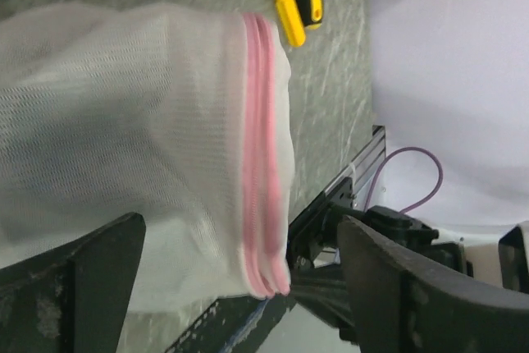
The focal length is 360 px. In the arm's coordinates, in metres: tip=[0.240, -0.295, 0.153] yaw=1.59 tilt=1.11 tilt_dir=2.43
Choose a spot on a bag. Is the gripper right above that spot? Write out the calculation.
Bag: at (106, 112)
Where the gripper would land: (73, 183)
Error right in the picture ≈ -0.040 m (measured parallel to the ground, though from here the point appears right of the landing spot)
Error up in the picture ≈ 0.044 m
Picture right, in the arm's axes = (cos(yaw), sin(yaw)) = (cos(1.59), sin(1.59)) = (-0.019, 1.000)
Picture up, in the arm's axes = (-sin(yaw), cos(yaw)) = (-1.000, -0.019)
Move = error right · picture right + error up · picture up = -0.040 · (-0.019, 1.000) + 0.044 · (-1.000, -0.019) = (-0.043, -0.041) m
Goal = tip + move = (0.240, -0.295) + (-0.043, -0.041) = (0.197, -0.336) m
Length of the move = √((-0.043)² + (-0.041)²) = 0.059 m
Lined up (within 0.02 m)? 0.059 ≥ 0.02, so no
